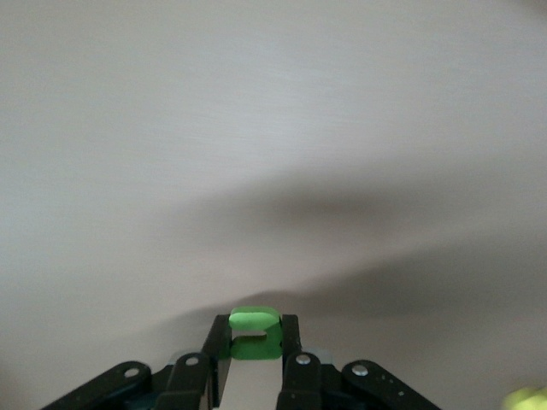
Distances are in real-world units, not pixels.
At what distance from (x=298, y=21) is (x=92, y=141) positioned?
0.13m

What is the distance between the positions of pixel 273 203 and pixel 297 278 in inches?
1.69

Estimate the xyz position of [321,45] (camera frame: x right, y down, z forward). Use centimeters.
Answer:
(2.3, -8.2, 16.4)

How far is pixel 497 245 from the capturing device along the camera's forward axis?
172mm

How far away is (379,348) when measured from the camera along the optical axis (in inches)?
7.27

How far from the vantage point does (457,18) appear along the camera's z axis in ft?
0.52

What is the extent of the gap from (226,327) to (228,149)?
0.09 meters

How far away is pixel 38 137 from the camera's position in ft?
0.60

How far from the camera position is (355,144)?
0.558 feet

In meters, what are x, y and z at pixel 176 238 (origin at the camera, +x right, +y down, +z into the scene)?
(-0.056, 0.017, 0.185)

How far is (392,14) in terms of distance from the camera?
0.16 meters

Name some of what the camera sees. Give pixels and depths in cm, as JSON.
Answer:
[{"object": "dark green arch letter", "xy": [259, 349], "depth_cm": 14.8}]

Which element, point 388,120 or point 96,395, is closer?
point 96,395

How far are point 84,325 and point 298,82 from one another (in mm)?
187

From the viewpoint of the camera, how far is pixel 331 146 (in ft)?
0.56

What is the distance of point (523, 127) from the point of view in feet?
0.53

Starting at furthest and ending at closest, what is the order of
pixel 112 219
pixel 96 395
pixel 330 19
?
pixel 112 219, pixel 330 19, pixel 96 395

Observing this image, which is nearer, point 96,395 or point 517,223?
point 96,395
